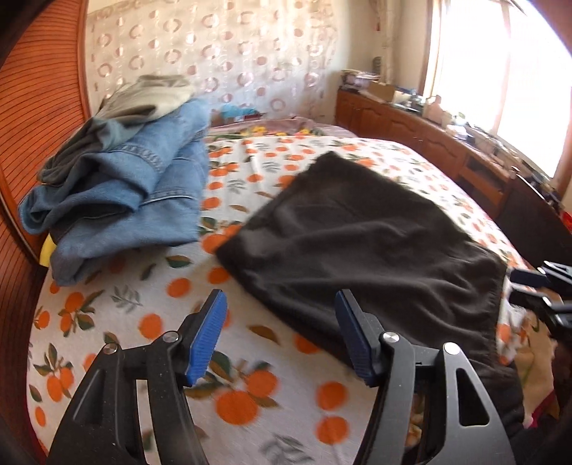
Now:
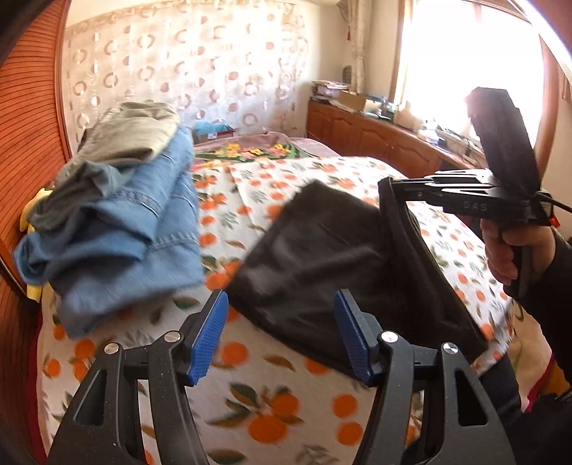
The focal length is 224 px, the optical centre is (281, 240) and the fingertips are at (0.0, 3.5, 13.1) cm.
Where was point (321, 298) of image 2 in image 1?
[323, 268]
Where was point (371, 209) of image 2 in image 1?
[390, 185]
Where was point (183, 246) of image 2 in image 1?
[179, 200]
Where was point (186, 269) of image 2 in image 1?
[179, 224]
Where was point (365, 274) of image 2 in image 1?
[376, 251]
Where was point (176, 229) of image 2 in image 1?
[176, 186]
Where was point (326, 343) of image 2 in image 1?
[321, 320]
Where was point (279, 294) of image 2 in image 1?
[275, 259]
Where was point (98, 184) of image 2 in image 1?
[100, 137]
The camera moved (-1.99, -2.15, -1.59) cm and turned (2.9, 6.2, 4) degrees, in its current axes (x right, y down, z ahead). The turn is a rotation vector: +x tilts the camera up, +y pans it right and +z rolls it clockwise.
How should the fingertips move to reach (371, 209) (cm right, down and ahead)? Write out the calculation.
Match in image 1: (390, 185)
Lens distortion: too large to triangulate
Depth by eye ≈ 25.6 cm
Right of the camera ≈ 11.1 cm
Down from the camera ≈ -3.8 cm
Offset = (right, down, depth) - fingertips = (11.1, -3.8, 25.6) - (0.0, 3.5, 13.1) = (11.1, -7.3, 12.5) cm
Between the fingers? no
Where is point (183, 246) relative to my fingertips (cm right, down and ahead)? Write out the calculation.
Match in image 1: (179, 200)
Lens distortion: too large to triangulate
Depth by eye ≈ 17.4 cm
Right of the camera ≈ -8.1 cm
Down from the camera ≈ 0.5 cm
Offset = (right, down, depth) - fingertips = (-8.1, 0.5, 17.4) - (0.0, 3.5, 13.1) = (-8.1, -3.0, 4.3) cm
Between the fingers? no
